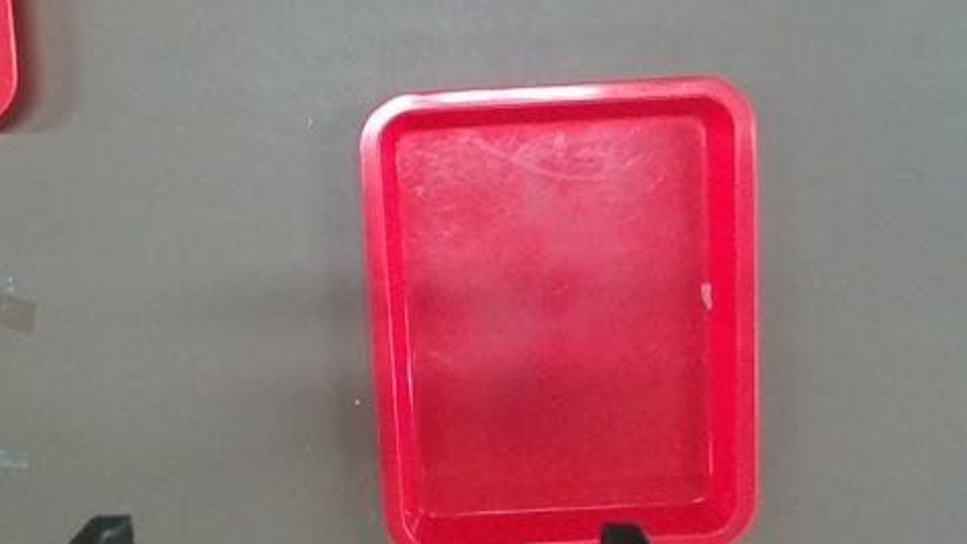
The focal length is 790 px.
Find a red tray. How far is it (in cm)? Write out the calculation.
Position in the image: (565, 232)
Endpoints: (375, 333), (755, 310)
Span in pixels = sqrt((755 - 375)^2 + (333 - 310)^2) = 381 px
Real span: about 26.2 cm
Distance = focal length * real span / span in pixels = 790 * 26.2 / 381 = 54.3 cm
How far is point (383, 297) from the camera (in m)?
0.54
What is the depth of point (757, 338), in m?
0.55
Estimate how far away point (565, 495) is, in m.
0.58
